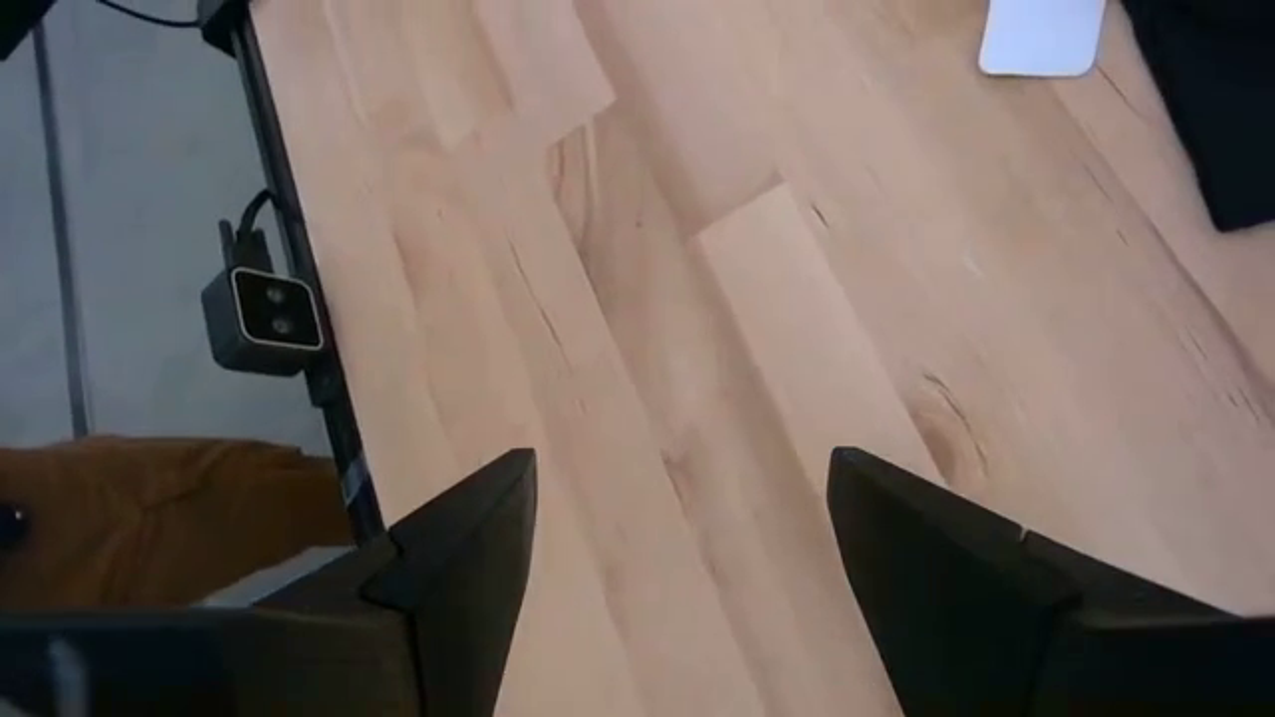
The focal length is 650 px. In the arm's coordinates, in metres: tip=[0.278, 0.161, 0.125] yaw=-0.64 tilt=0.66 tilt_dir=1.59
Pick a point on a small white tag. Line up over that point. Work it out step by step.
Small white tag: pixel (1042, 32)
Where the gripper would land: (831, 467)
Offset right in the image ≈ 0.079 m
Offset up in the image ≈ 0.151 m
Image right, in the arm's axes = (cos(yaw), sin(yaw)) = (cos(-0.64), sin(-0.64)) = (0.802, -0.597)
Image up, in the arm's axes = (-sin(yaw), cos(yaw)) = (0.597, 0.802)
Move = offset right × image right + offset up × image up = 0.079 × (0.802, -0.597) + 0.151 × (0.597, 0.802) = (0.154, 0.074) m
Goal = tip + move = (0.278, 0.161) + (0.154, 0.074) = (0.432, 0.235) m
Length of the move = √(0.154² + 0.074²) = 0.171 m
Lined up to begin with (within 0.02 m)? 0.171 ≥ 0.02, so no
